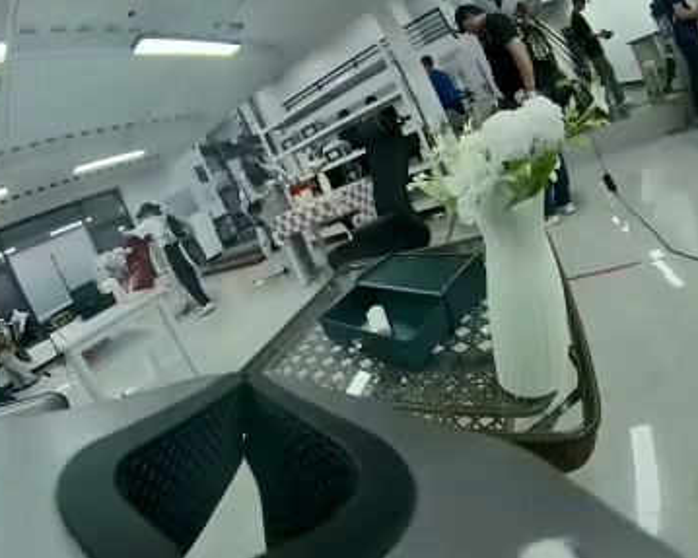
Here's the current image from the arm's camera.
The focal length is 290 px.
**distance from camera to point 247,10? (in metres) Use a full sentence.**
The range from the camera to point 247,10 is 2.17 metres.

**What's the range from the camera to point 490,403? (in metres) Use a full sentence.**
Point 490,403 has a depth from the camera of 0.38 metres.

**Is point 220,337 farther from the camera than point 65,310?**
no

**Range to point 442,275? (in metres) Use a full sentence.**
Point 442,275 appears at a camera distance of 0.59 metres.

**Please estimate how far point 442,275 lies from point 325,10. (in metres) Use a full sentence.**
Measured in 3D, the distance from point 442,275 to point 325,10 is 4.09 metres.

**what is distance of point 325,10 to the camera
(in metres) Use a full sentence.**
In this image, the depth of point 325,10 is roughly 2.90 metres.

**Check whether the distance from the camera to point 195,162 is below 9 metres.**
yes

